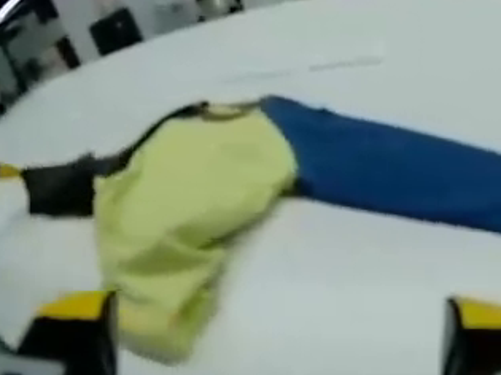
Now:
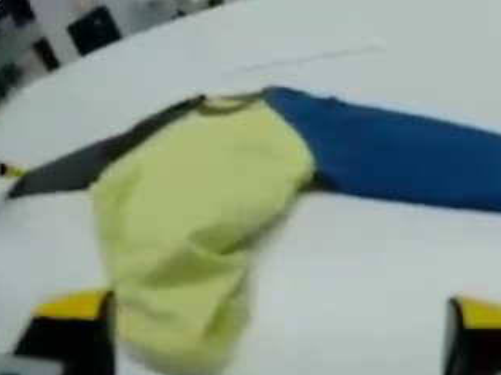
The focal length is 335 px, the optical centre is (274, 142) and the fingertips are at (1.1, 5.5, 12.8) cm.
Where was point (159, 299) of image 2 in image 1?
[141, 286]
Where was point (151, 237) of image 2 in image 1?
[142, 232]
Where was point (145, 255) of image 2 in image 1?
[133, 246]
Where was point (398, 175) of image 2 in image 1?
[377, 186]
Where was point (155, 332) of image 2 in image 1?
[134, 316]
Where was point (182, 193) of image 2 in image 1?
[174, 192]
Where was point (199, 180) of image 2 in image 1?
[191, 181]
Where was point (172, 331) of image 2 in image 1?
[148, 315]
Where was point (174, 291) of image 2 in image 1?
[152, 280]
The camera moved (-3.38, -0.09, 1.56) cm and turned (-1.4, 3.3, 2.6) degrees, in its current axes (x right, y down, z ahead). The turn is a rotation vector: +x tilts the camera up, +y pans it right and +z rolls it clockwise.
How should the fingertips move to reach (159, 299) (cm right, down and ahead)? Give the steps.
In image 1: (141, 286)
Lens distortion: too large to triangulate
Estimated depth ≈ 22.7 cm
Right of the camera ≈ -8.8 cm
Down from the camera ≈ 12.1 cm
From the fingertips = (right, down, depth) - fingertips = (-8.8, 12.1, 22.7) - (1.1, 5.5, 12.8) = (-9.9, 6.6, 9.9) cm
Between the fingers? no
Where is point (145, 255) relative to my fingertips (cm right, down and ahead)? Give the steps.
In image 1: (133, 246)
Lens distortion: too large to triangulate
Estimated depth ≈ 28.2 cm
Right of the camera ≈ -12.0 cm
Down from the camera ≈ 10.5 cm
From the fingertips = (right, down, depth) - fingertips = (-12.0, 10.5, 28.2) - (1.1, 5.5, 12.8) = (-13.1, 5.0, 15.4) cm
Between the fingers? no
